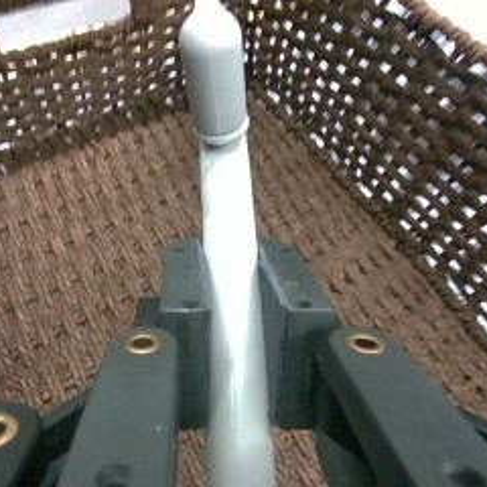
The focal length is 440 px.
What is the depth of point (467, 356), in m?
0.223
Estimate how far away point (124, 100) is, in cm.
30.7
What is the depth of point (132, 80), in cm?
29.4
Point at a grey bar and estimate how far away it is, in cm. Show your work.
Location: (224, 203)
Endpoints: (204, 245), (257, 242)
Size in the image = √((257 − 204)² + (245 − 242)²) = 53 px
Real size ≈ 1.3 cm
Distance = focal length × real size / size in the image = 440 × 1.3 / 53 = 10.8 cm
